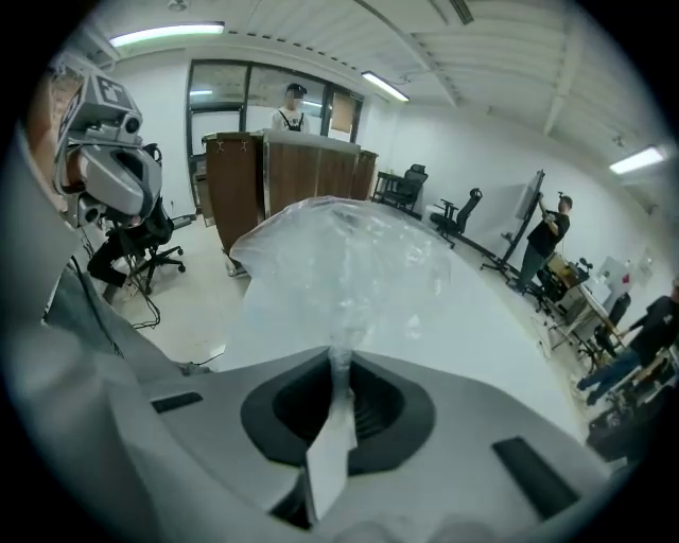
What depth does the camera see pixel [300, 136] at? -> The depth is 31.4 inches.
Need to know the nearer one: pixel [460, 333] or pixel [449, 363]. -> Pixel [449, 363] is in front.
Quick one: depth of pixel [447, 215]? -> Depth: 91.3 inches.
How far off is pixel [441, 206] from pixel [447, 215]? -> About 35.8 inches, straight-line.
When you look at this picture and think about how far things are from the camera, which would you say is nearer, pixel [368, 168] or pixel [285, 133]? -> Looks like pixel [285, 133].
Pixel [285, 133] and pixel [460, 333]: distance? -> Just about 46.5 inches.
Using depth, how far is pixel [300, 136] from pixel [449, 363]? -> Estimated: 47.6 inches.
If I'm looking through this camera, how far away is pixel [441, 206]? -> 117.7 inches from the camera.
